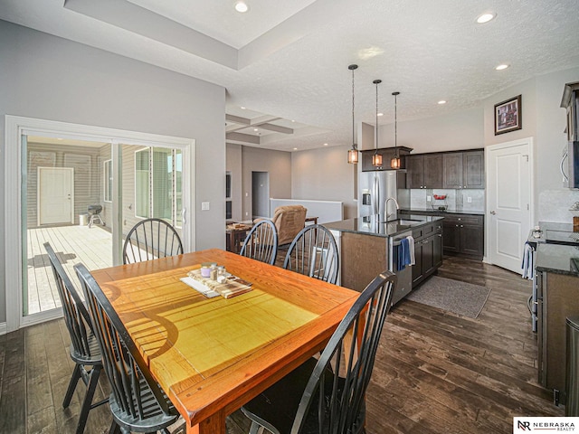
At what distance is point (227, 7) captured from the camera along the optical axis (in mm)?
2736

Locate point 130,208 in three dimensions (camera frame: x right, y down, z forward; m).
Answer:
(-1.96, -0.11, 3.49)

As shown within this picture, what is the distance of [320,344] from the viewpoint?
123 centimetres

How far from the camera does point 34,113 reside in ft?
8.82

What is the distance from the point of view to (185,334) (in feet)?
3.85

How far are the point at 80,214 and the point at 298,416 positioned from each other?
3400 millimetres

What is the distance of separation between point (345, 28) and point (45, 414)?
12.3ft

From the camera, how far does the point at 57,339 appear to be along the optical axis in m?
2.53

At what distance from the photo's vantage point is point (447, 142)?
5.97m

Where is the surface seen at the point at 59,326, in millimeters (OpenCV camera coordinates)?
(-2257, 1078, 2771)

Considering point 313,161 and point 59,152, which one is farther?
point 313,161

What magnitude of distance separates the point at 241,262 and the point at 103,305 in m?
1.35

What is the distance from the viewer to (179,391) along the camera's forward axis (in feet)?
2.82

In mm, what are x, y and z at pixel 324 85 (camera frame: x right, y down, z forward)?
(517, -1953, 4195)

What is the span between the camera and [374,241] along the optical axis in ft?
10.6

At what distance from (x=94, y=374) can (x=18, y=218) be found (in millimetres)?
2130

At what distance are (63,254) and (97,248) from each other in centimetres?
32

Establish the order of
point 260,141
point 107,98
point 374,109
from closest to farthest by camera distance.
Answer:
point 107,98
point 374,109
point 260,141

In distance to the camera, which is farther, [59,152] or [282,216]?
[282,216]

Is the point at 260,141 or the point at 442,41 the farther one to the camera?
the point at 260,141

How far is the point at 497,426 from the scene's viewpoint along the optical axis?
1609 mm

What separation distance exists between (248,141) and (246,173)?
1.14m

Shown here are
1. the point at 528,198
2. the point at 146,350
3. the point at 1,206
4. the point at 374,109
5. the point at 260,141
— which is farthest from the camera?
the point at 260,141
